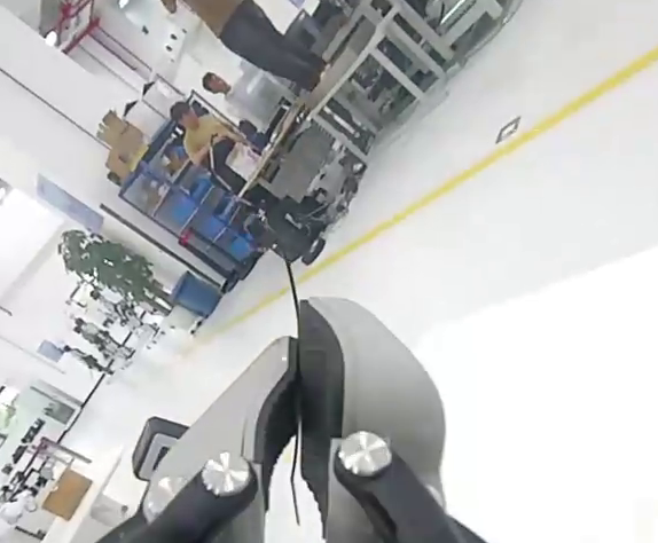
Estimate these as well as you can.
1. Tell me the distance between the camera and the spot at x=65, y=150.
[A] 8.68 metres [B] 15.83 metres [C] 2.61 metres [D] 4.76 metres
[D]
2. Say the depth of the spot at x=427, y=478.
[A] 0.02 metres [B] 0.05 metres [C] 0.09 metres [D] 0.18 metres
[C]
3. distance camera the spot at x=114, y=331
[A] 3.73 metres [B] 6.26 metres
[B]
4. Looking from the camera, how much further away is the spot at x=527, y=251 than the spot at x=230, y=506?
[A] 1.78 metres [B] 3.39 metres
[A]
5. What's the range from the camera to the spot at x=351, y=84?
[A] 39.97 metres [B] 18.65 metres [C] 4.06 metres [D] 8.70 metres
[C]
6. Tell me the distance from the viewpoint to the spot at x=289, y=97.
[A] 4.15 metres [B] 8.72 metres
[A]
